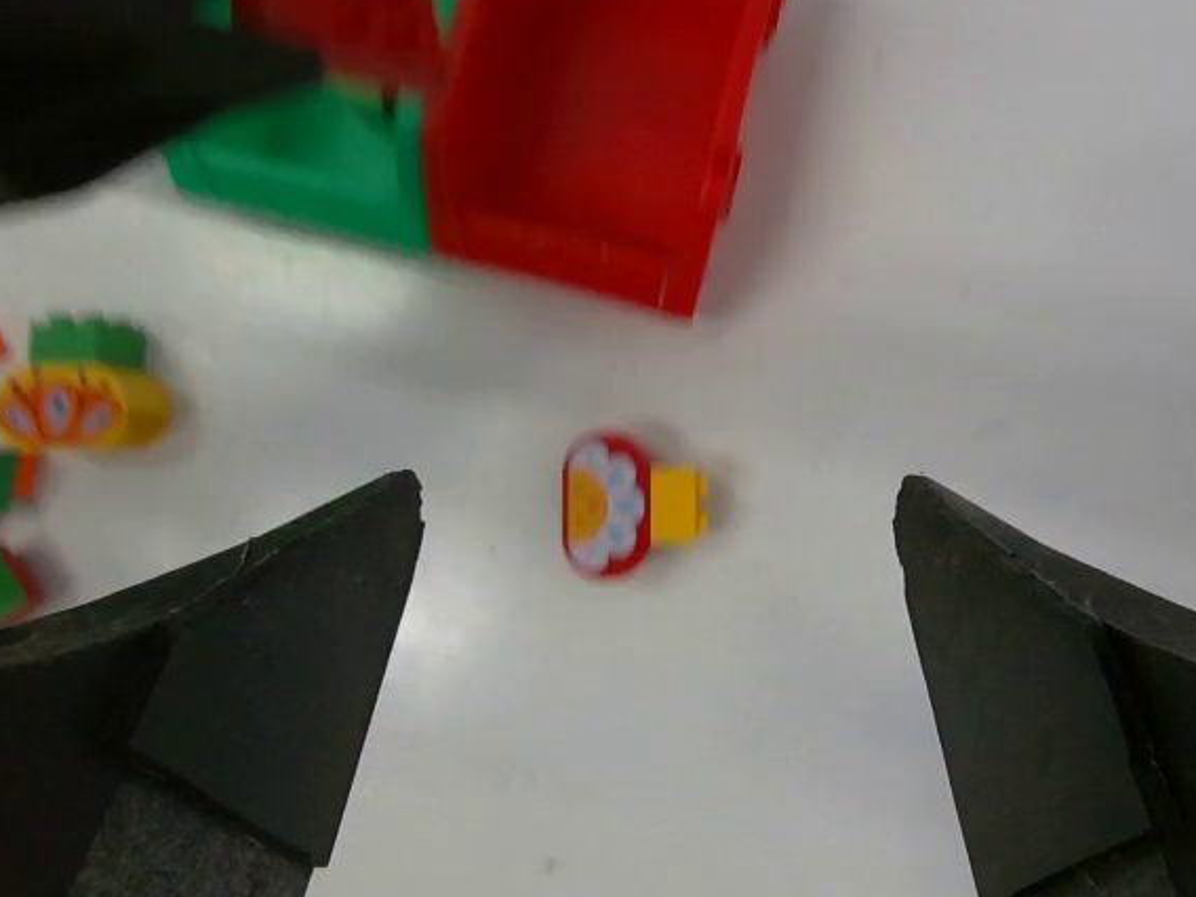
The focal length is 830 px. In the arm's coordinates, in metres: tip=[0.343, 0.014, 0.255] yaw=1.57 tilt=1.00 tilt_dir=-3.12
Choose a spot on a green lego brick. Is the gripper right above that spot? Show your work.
Green lego brick: at (93, 340)
Spot straight below the gripper: (695, 491)
Offset right in the picture ≈ -0.277 m
Offset up in the picture ≈ 0.068 m
Picture right, in the arm's axes = (cos(yaw), sin(yaw)) = (cos(1.57), sin(1.57)) = (0.001, 1.000)
Picture up, in the arm's axes = (-sin(yaw), cos(yaw)) = (-1.000, 0.001)
Move = offset right × picture right + offset up × picture up = -0.277 × (0.001, 1.000) + 0.068 × (-1.000, 0.001) = (-0.068, -0.277) m
New position = tip + move = (0.343, 0.014) + (-0.068, -0.277) = (0.275, -0.263) m
Distance to move = √((-0.068)² + (-0.277)²) = 0.285 m
Lined up (within 0.02 m)? 0.285 ≥ 0.02, so no
